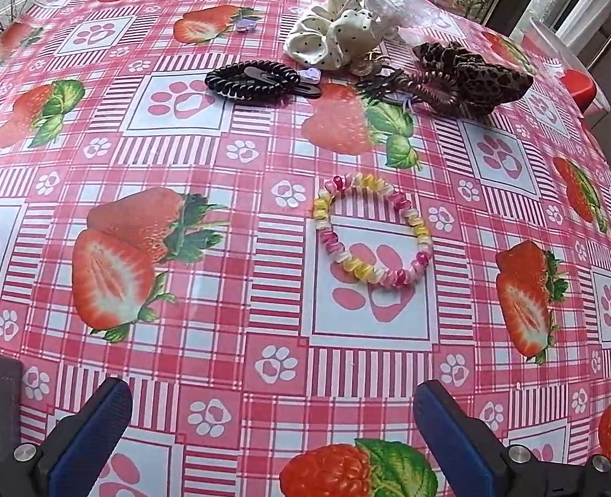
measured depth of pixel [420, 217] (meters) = 0.202
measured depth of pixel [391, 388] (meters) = 0.156
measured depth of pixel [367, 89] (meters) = 0.241
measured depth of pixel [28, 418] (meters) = 0.115
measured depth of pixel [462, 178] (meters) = 0.225
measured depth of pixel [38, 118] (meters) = 0.192
